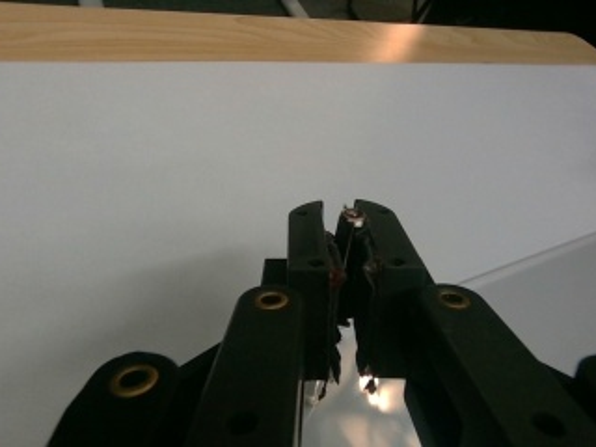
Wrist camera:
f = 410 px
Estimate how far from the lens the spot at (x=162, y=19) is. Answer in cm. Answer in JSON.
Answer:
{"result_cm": 26.5}
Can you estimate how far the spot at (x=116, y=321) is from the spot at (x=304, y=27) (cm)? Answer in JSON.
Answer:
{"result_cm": 27.5}
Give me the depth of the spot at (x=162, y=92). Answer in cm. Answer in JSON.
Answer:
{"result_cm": 19.4}
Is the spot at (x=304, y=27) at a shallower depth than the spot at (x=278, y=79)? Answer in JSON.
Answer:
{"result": false}
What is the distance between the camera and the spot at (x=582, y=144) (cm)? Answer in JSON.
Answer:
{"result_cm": 29.0}
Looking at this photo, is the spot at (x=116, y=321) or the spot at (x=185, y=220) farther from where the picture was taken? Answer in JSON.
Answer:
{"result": "spot at (x=185, y=220)"}
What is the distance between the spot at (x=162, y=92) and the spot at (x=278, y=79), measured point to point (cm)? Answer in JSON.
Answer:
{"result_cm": 6.6}
